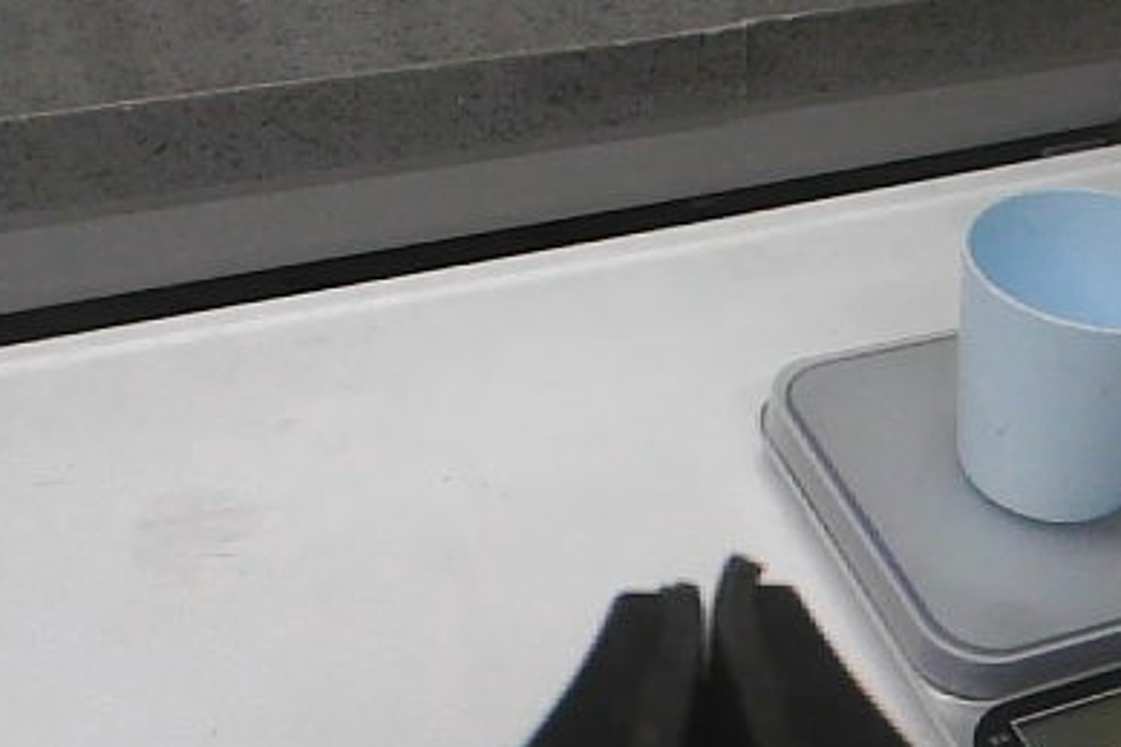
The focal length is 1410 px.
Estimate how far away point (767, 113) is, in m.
0.632
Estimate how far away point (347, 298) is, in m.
0.590
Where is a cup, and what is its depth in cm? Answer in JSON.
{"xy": [1093, 289], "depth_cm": 44.0}
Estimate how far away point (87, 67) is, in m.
0.537
